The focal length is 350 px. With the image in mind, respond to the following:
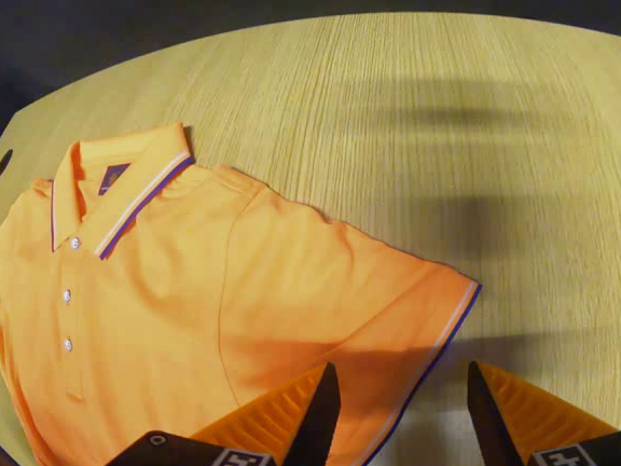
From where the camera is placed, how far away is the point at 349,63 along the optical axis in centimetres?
24.4

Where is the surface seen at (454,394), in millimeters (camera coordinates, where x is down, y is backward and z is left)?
(89, -139, -63)

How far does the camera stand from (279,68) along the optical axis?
262mm

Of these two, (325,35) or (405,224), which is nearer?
(405,224)

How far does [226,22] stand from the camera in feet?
0.996

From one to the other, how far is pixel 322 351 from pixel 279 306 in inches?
1.29

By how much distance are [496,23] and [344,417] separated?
0.372m

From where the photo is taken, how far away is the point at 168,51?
1.102 ft

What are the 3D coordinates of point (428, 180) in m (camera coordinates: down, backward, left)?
(-0.033, -0.183, -0.065)

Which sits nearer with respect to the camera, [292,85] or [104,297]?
[104,297]

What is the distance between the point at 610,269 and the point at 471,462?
5.43 inches

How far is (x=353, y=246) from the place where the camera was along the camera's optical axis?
18.0cm

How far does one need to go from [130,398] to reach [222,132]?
8.61 inches

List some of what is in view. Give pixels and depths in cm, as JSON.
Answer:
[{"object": "sleeve hem", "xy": [415, 365], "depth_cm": 14.9}]

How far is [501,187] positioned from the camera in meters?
0.170

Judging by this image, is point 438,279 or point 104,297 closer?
point 438,279

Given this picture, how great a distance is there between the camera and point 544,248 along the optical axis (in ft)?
0.489

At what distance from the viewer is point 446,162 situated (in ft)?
0.606
